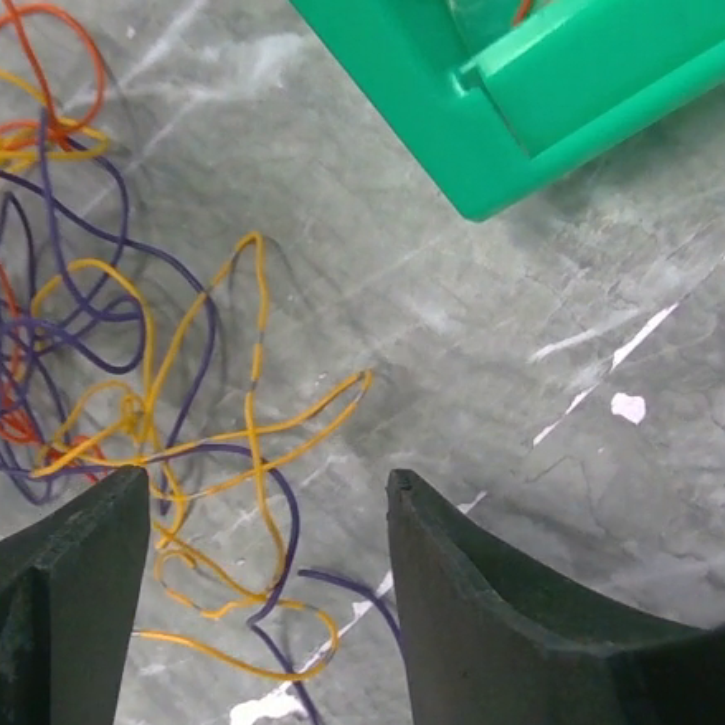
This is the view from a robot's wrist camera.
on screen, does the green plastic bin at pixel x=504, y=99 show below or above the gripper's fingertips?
The green plastic bin at pixel x=504, y=99 appears above the gripper's fingertips in the picture.
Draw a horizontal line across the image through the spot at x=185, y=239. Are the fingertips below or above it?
In the image, the fingertips are below the spot at x=185, y=239.
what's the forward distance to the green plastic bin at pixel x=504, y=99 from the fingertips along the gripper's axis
Around 3.0 cm forward.
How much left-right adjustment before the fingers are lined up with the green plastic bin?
Something like 4.0 cm to the right.
